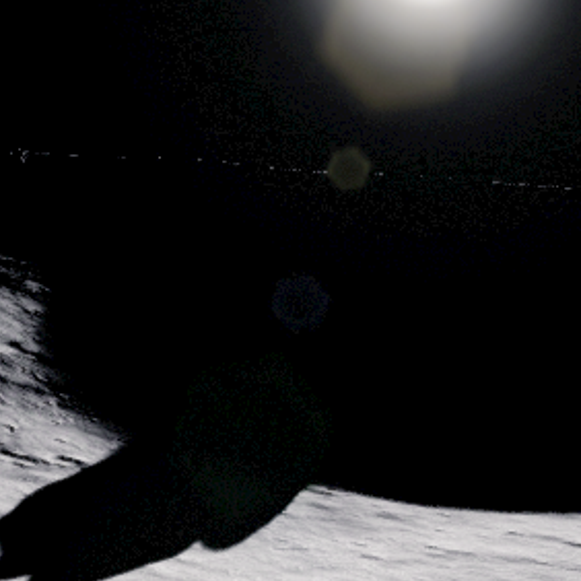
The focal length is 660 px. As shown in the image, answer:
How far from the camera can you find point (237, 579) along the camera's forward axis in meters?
10.8

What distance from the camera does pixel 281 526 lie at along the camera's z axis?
1370cm

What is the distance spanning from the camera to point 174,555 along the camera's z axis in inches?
463

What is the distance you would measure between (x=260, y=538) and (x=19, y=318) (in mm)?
19743

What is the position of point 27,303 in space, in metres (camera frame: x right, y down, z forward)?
(-11.99, 0.46, 31.36)

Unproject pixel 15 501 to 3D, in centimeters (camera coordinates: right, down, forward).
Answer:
(-506, 385, 1304)

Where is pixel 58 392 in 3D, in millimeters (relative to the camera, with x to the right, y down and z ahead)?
(-7260, 3115, 21795)

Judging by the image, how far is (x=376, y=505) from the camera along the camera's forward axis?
15.6m

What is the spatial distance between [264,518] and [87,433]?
22.7ft

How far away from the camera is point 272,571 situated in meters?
11.3

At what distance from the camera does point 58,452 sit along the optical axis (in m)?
17.0

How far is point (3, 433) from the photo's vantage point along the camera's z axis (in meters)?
17.4

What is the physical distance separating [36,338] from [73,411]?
24.8 feet

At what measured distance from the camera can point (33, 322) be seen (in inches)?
1141

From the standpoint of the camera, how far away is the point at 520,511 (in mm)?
15918
